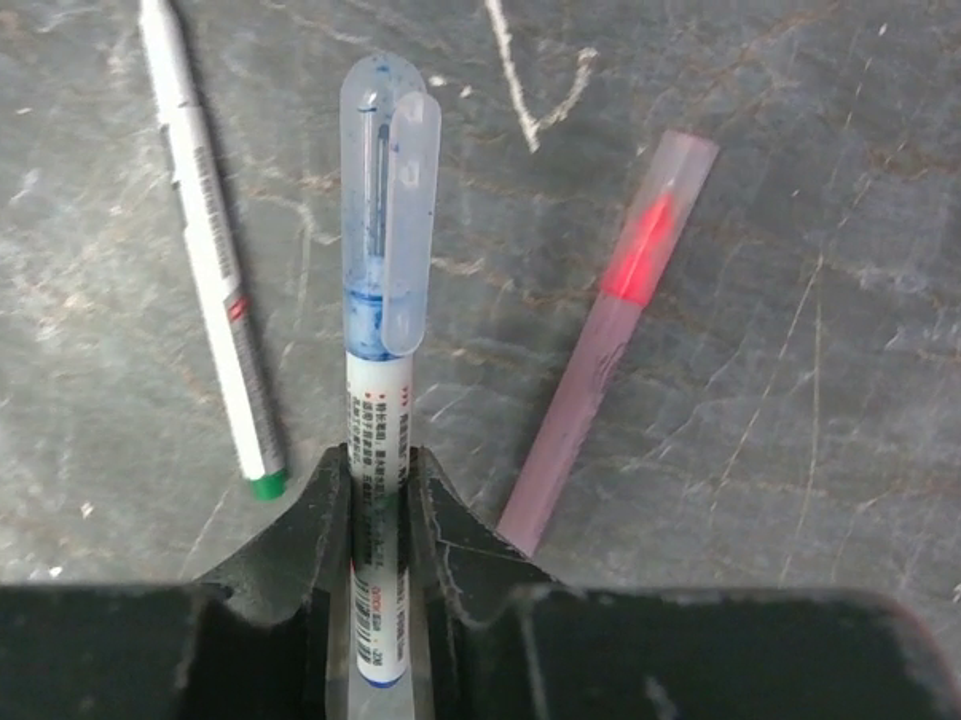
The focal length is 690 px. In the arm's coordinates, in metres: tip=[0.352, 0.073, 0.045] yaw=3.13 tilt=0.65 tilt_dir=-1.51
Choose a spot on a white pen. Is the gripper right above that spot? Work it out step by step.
White pen: at (184, 134)
Spot straight below the gripper: (382, 461)
Offset right in the image ~ -0.048 m
Offset up in the image ~ 0.070 m
Image right, in the arm's axes = (cos(yaw), sin(yaw)) = (cos(3.13), sin(3.13)) = (-1.000, 0.012)
Image up, in the arm's axes = (-sin(yaw), cos(yaw)) = (-0.012, -1.000)
Move = offset right * image right + offset up * image up = -0.048 * (-1.000, 0.012) + 0.070 * (-0.012, -1.000) = (0.047, -0.071) m
Target = tip + move = (0.352, 0.073) + (0.047, -0.071) = (0.399, 0.002) m
Distance to move = sqrt(0.047**2 + (-0.071)**2) = 0.085 m
Lined up (within 0.02 m)? 0.085 >= 0.02, so no
